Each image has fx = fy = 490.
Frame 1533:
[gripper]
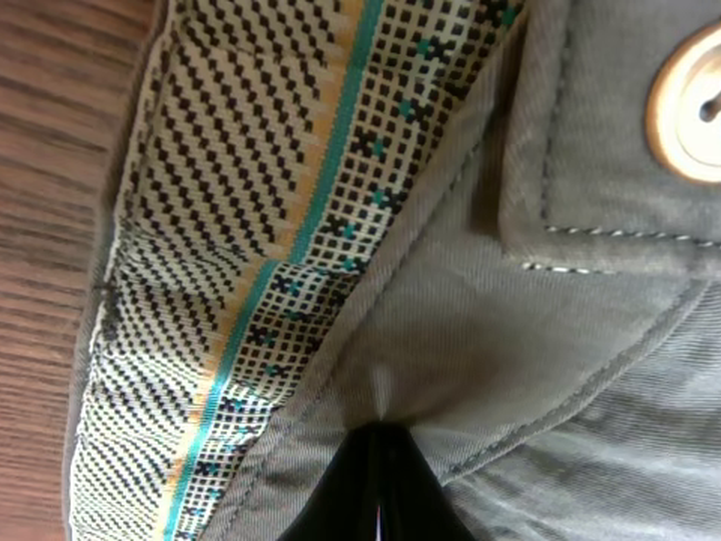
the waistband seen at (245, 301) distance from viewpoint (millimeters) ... 79
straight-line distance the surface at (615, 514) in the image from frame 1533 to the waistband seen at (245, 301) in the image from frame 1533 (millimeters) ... 96
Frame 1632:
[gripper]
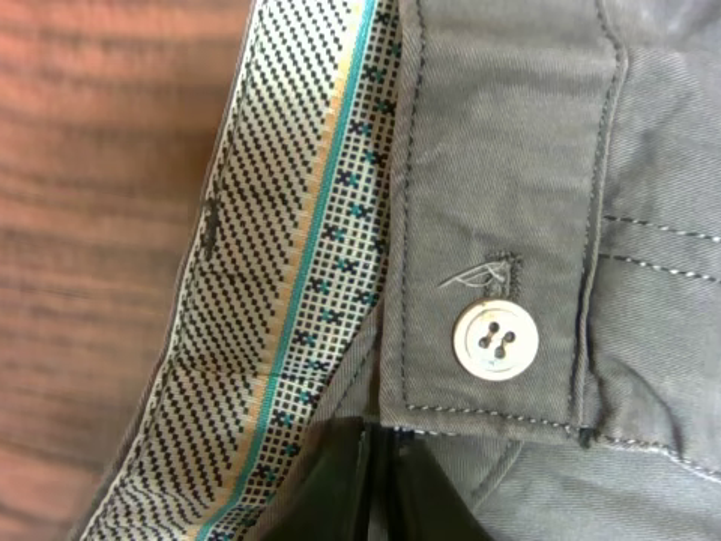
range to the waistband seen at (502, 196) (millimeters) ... 91
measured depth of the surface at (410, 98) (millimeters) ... 89
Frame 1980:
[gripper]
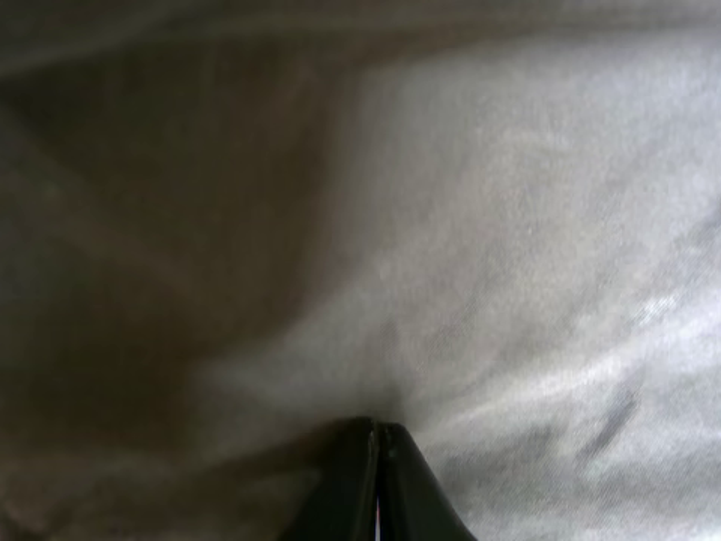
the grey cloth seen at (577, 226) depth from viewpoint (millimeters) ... 90
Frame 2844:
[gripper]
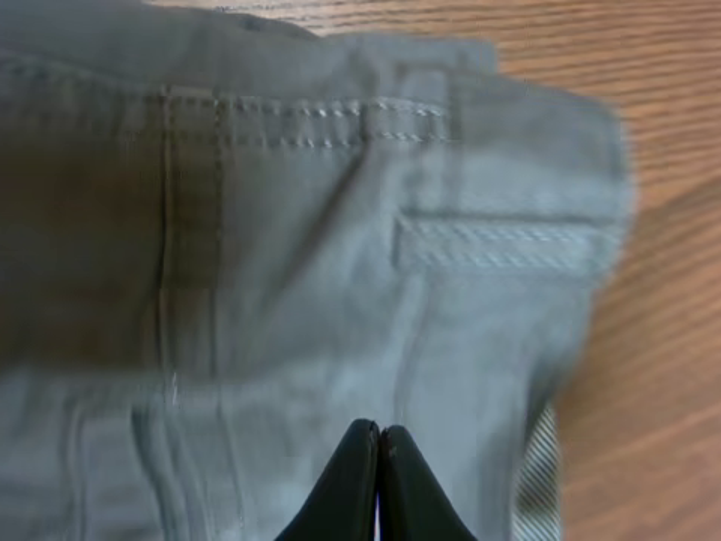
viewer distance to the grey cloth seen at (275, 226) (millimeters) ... 143
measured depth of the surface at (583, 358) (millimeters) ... 203
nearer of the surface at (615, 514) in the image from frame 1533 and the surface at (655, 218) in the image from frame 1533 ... surface at (655, 218) in the image from frame 1533
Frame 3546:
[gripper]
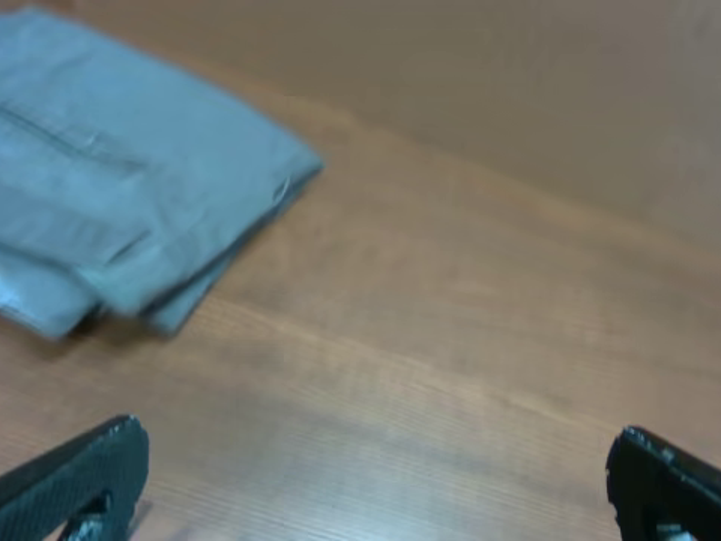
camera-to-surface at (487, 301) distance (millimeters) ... 478
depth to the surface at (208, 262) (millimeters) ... 344
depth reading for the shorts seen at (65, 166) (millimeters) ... 352
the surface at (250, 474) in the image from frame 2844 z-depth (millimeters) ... 164
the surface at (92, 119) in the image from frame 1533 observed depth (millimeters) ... 62
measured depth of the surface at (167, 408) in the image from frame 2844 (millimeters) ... 150
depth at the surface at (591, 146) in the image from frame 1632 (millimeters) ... 90
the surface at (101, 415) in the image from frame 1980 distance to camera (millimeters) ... 88
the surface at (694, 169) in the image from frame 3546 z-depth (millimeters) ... 622
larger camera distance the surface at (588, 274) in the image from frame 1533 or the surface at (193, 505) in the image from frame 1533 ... surface at (193, 505) in the image from frame 1533
